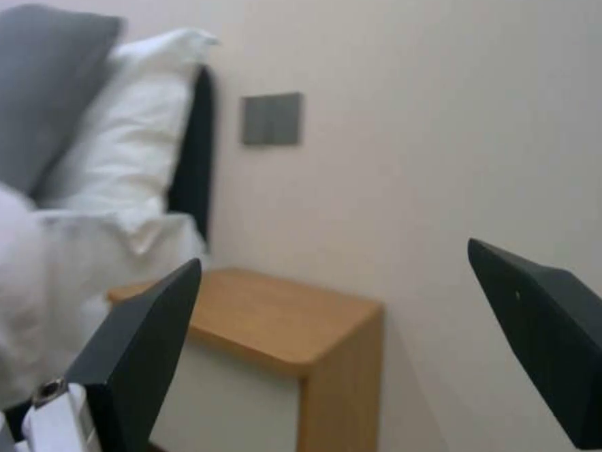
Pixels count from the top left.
Relative to the camera, pixel (585, 163) sits at a depth of 500 mm.
The actual distance between pixel (585, 163) and pixel (99, 400) is close to 656 mm.
The distance between the lens and pixel (393, 373) is 658 mm.
From the lens, pixel (346, 72) is about 708 mm away.
From the lens, pixel (162, 219) is about 745 mm away.
